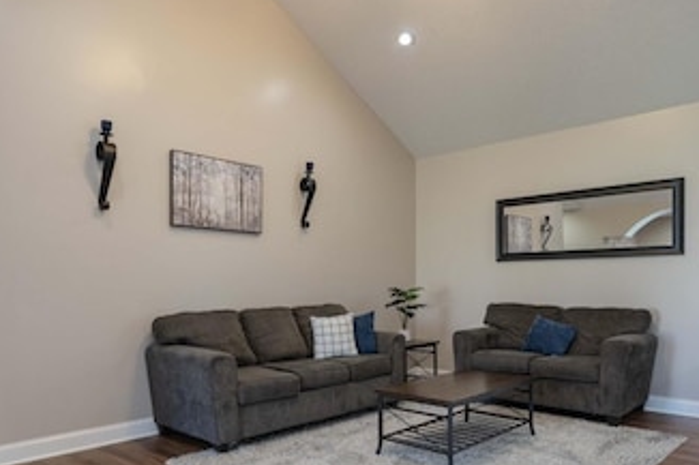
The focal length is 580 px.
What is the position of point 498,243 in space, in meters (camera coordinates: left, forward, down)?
(-1.46, 5.86, 0.14)

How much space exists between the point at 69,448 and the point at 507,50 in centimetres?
439

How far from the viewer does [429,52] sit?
5.24 meters

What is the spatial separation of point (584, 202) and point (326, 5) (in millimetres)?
2817

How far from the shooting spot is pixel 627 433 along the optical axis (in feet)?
13.1

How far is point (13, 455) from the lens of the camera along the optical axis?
3.28m

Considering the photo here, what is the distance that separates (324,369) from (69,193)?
2.07m

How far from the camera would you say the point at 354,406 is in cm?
430

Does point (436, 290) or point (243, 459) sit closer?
point (243, 459)

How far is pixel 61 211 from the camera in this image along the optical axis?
3673mm

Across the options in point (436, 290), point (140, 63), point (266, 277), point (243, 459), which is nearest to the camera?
point (243, 459)

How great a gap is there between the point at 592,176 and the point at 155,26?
3.81 meters

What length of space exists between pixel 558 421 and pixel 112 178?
364cm

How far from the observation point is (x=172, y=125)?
4.32 m

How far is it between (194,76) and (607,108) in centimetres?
342

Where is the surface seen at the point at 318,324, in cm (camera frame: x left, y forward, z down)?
(26, 466, 77)

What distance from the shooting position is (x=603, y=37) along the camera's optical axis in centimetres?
457

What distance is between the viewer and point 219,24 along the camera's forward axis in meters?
4.74

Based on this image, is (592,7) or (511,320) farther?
(511,320)

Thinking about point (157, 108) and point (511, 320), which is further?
point (511, 320)

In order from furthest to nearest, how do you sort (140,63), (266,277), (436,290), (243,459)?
(436,290), (266,277), (140,63), (243,459)

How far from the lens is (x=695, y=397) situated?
4.63 m

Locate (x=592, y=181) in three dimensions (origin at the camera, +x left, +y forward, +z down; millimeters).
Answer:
(-2133, 5334, -420)
